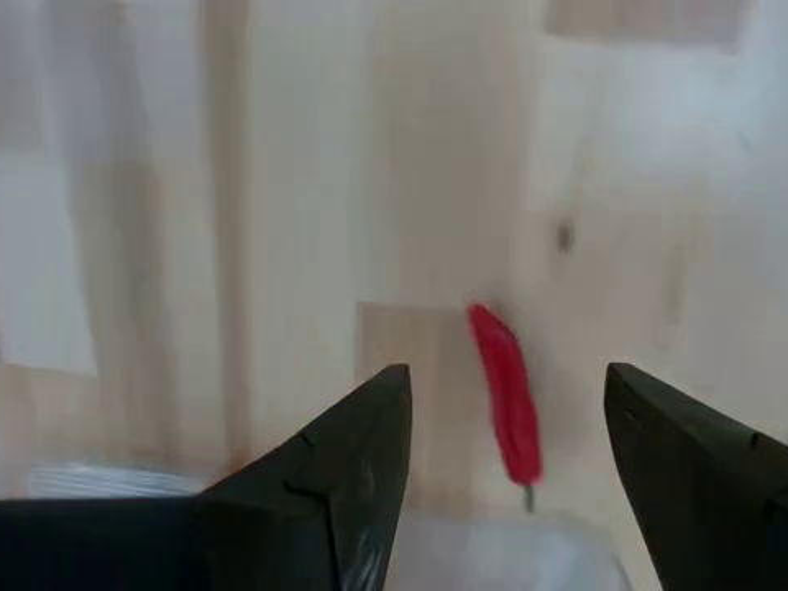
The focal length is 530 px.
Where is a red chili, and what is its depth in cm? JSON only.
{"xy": [504, 399], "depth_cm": 15.1}
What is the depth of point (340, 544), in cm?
6.3
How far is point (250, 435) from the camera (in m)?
0.175
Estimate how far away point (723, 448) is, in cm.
6.9
